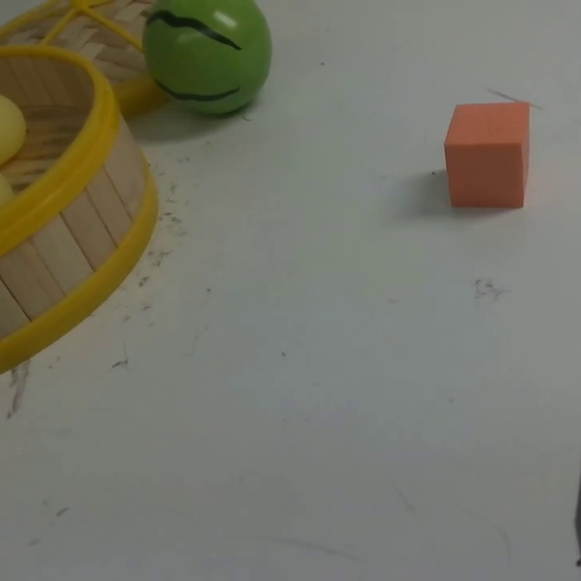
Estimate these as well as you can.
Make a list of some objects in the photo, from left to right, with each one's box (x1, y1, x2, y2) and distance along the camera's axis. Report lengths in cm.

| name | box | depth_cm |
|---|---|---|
| green watermelon | [143, 0, 272, 114] | 40.6 |
| orange block | [445, 102, 529, 208] | 31.6 |

